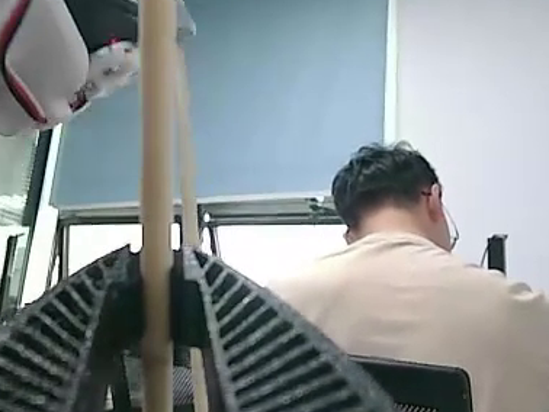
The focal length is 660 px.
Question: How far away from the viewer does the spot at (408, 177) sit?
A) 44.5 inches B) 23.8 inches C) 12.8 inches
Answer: A)

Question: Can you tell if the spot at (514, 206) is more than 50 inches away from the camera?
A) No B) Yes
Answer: B)

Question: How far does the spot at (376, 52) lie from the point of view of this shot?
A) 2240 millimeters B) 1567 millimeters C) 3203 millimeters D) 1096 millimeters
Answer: A)

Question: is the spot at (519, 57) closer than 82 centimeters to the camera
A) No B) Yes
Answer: A)

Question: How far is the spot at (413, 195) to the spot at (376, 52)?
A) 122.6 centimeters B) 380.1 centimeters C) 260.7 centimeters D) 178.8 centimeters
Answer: A)

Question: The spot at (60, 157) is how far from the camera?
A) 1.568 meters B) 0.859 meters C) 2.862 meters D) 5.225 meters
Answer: C)

